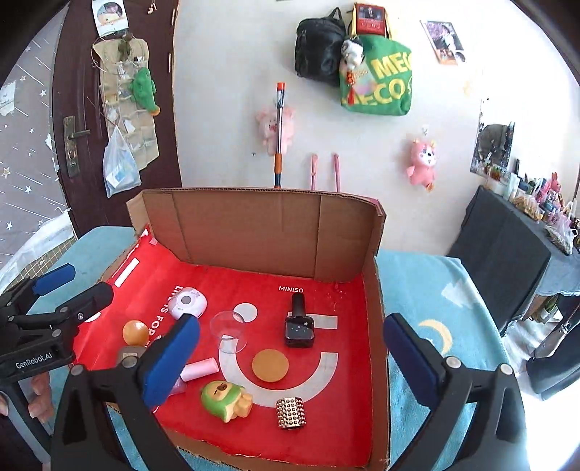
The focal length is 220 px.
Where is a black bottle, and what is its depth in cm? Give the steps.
Location: (299, 322)
Endpoints: (285, 320), (313, 320)
Apparent size = 313 - 285 = 28 px
Actual size: about 3.3 cm
Depth = focal length * actual size / apparent size = 220 * 3.3 / 28 = 25.9 cm
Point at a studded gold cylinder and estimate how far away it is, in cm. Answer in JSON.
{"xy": [290, 413], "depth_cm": 16.0}
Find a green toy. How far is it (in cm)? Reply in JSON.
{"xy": [224, 396], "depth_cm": 16.1}
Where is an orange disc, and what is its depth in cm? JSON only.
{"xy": [270, 364], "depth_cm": 20.8}
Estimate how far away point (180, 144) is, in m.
1.172
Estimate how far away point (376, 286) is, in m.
0.224
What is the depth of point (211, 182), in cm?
130.1
